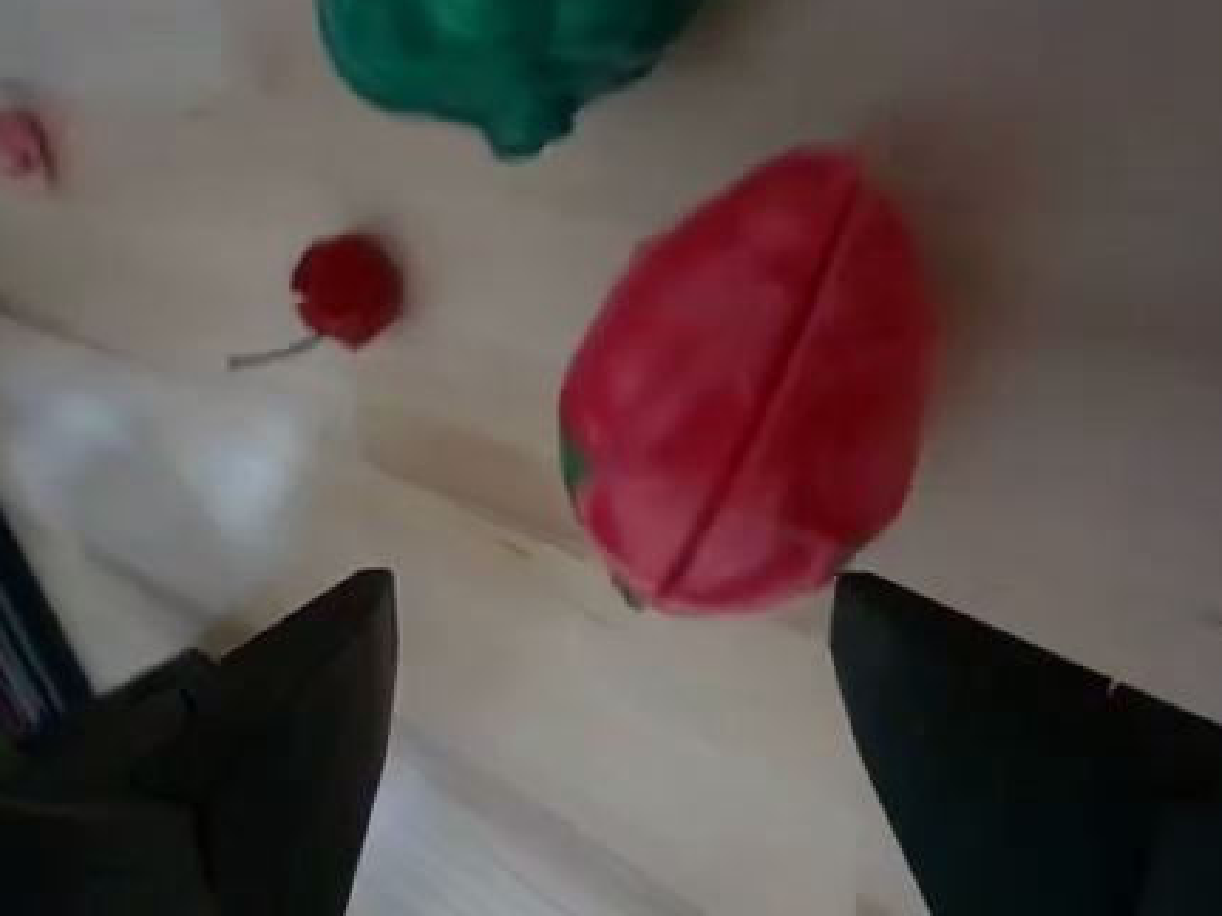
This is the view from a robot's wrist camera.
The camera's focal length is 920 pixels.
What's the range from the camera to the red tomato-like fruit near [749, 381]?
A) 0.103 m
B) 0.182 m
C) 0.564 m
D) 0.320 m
A
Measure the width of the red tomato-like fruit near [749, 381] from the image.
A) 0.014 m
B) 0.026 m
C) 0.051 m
C
